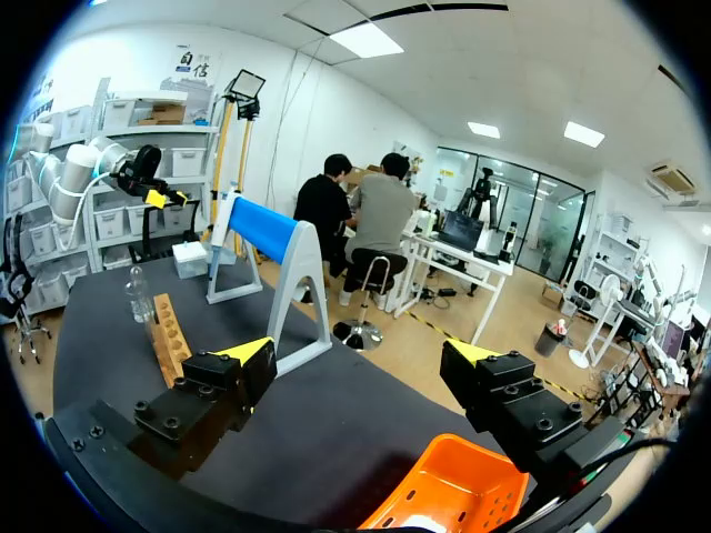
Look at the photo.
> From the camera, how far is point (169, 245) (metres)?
Estimated at 1.26 m.
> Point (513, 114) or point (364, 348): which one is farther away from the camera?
Point (513, 114), I'd say.
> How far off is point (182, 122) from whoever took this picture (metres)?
I'd estimate 1.27 m.
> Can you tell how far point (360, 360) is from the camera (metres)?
Somewhere near 0.45 m.
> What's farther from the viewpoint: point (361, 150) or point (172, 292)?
I'd go with point (361, 150).
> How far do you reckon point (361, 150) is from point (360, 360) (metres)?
About 3.56 m, straight-line.
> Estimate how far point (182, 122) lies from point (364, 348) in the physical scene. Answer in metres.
Approximately 2.33 m.
